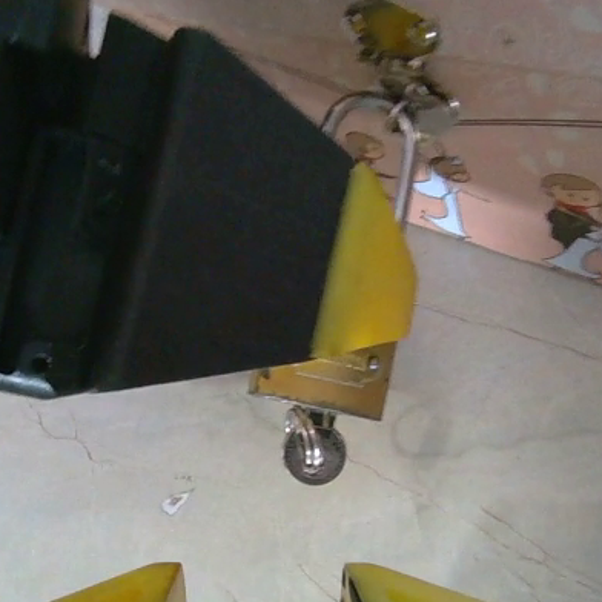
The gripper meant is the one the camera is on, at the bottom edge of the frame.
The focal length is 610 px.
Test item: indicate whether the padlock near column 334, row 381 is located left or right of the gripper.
Right.

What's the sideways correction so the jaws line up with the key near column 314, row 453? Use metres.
0.012 metres right.

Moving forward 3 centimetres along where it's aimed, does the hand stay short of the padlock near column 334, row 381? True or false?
True.

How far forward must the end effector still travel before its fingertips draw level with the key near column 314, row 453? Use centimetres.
~4.9 centimetres.

